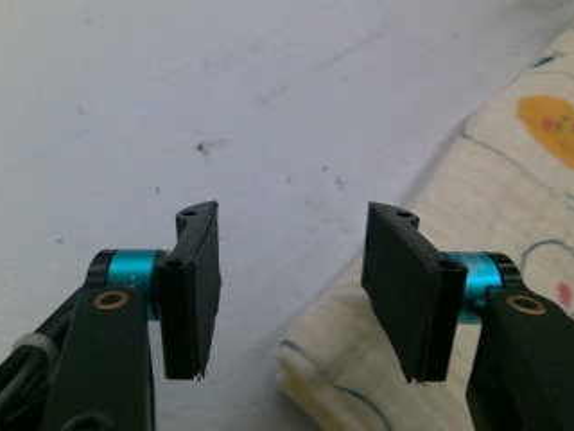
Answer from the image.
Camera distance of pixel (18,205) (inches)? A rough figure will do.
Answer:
5 in
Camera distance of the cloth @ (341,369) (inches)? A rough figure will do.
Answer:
4 in
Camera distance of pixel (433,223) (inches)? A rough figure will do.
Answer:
5 in
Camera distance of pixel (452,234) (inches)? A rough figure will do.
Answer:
5 in
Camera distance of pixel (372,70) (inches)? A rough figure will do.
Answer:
8 in
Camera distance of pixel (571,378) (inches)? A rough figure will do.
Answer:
2 in
